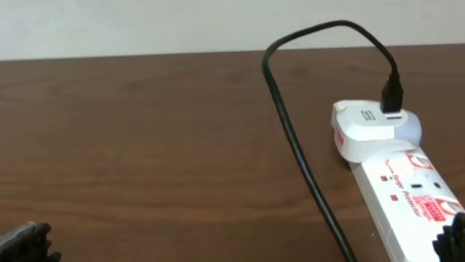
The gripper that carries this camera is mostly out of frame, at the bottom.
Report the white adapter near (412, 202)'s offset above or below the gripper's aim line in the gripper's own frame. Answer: down by 11.5cm
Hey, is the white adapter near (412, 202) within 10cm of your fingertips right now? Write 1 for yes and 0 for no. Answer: 0
